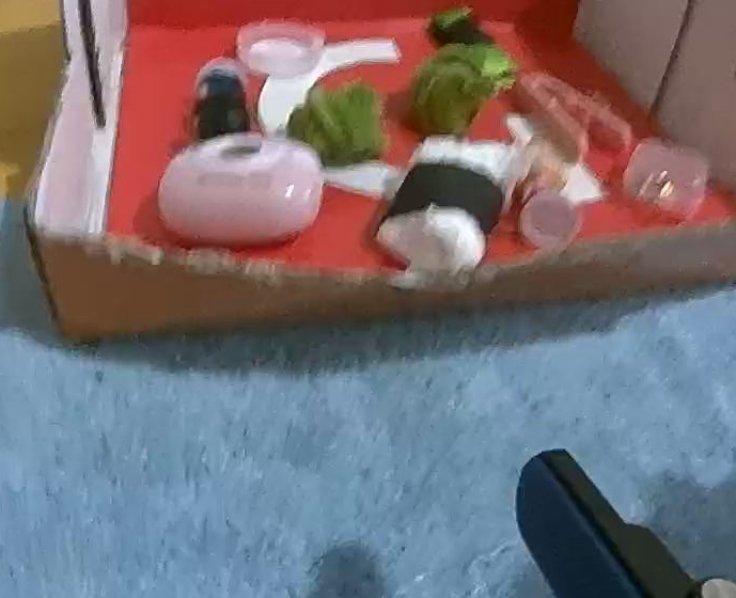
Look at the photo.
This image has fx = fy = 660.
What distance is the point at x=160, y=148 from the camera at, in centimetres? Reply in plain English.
Along the camera's viewing axis, the point at x=160, y=148 is 24.0 cm out.

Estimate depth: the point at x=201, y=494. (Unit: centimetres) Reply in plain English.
The point at x=201, y=494 sits 15.4 cm from the camera.

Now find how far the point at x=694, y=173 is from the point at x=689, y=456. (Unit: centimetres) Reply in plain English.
The real-world distance between the point at x=689, y=456 and the point at x=694, y=173 is approximately 11.8 cm.

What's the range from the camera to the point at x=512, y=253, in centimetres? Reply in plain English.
Measured from the camera, the point at x=512, y=253 is 22.0 cm away.

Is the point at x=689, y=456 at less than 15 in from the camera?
Yes.

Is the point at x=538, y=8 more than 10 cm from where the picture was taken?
Yes.

